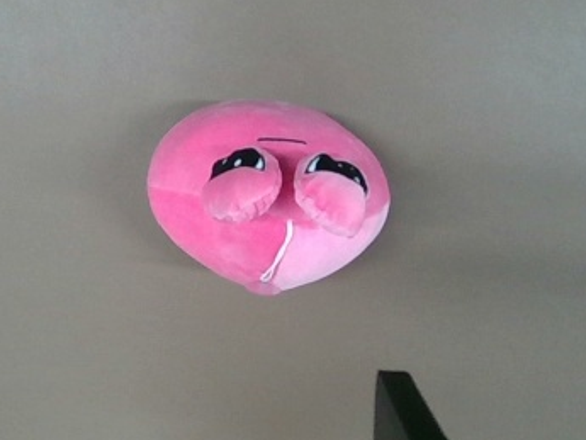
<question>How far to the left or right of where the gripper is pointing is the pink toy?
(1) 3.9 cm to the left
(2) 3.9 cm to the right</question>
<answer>(2) 3.9 cm to the right</answer>
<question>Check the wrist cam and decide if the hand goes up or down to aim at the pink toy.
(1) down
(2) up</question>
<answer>(2) up</answer>
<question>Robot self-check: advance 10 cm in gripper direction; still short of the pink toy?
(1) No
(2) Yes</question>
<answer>(2) Yes</answer>
